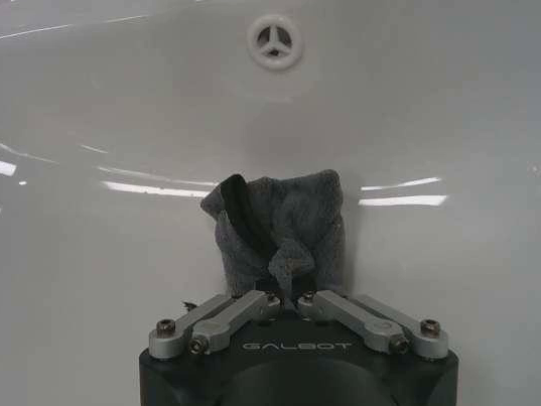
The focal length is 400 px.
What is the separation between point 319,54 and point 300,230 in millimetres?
89

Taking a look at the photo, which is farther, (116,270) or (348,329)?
(116,270)

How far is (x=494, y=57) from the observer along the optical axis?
0.577ft

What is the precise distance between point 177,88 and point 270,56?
0.061m

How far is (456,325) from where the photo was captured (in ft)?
0.635

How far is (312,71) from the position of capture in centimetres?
20.2

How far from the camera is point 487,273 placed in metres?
0.195

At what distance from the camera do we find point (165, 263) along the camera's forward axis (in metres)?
0.248

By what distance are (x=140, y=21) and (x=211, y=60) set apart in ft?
0.142

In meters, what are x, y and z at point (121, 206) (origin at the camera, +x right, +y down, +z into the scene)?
(-0.101, 0.002, 0.263)

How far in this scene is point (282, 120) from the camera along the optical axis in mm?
224

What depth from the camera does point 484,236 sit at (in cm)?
19.8

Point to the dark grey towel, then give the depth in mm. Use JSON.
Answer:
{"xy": [285, 223], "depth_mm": 205}

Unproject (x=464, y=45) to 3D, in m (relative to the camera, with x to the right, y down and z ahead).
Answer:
(0.088, -0.071, 0.176)

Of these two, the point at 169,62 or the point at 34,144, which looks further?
the point at 34,144

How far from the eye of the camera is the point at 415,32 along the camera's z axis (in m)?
0.179

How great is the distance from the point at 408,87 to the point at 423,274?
0.096 m

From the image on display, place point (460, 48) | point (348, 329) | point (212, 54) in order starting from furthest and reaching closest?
point (212, 54)
point (460, 48)
point (348, 329)
